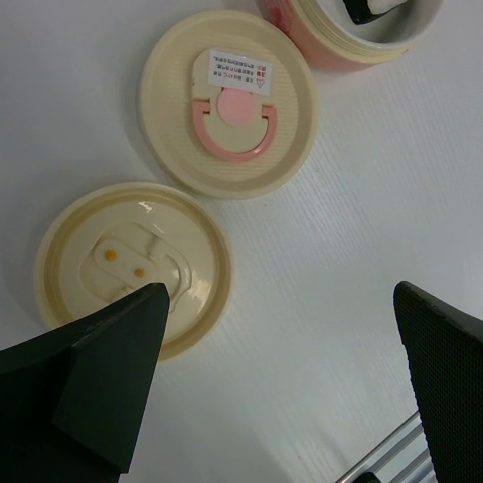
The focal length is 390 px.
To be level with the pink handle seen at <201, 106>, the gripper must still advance 0.134 m.
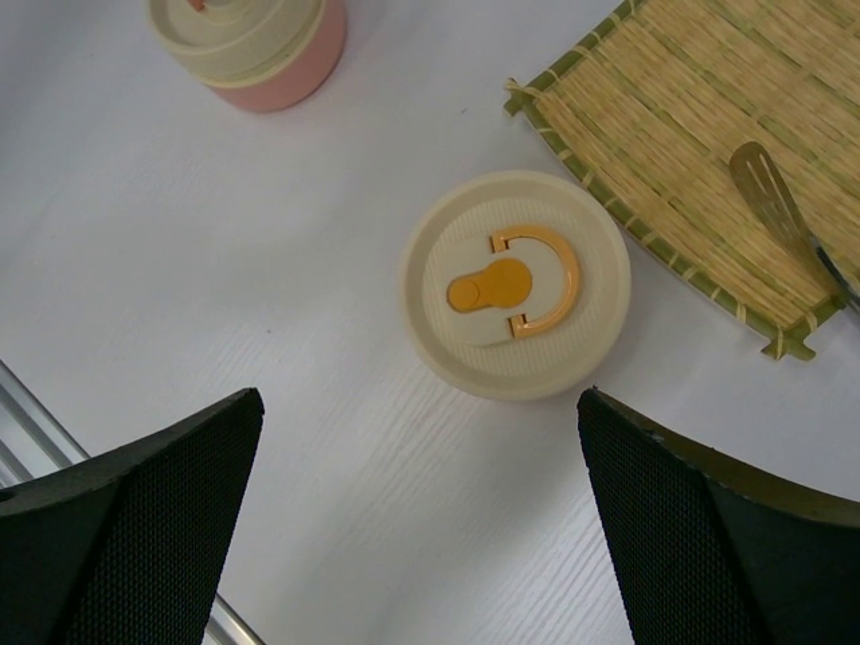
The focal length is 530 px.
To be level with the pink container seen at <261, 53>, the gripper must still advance 0.261 m.
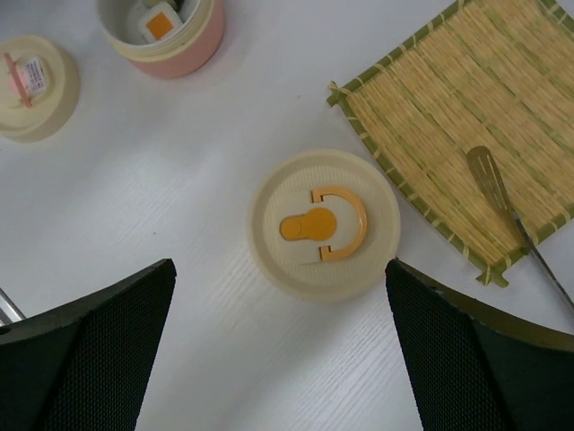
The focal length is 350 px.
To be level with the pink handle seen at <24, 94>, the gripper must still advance 0.257 m.
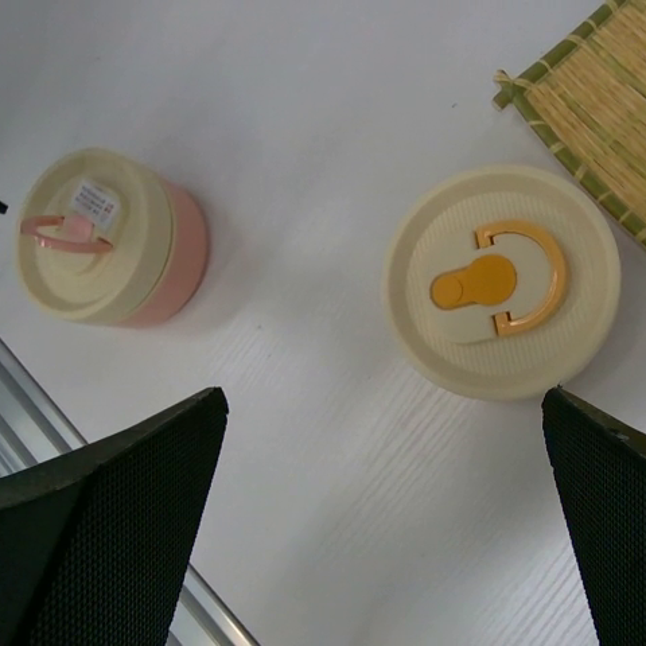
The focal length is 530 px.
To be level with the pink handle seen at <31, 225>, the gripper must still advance 0.201 m.
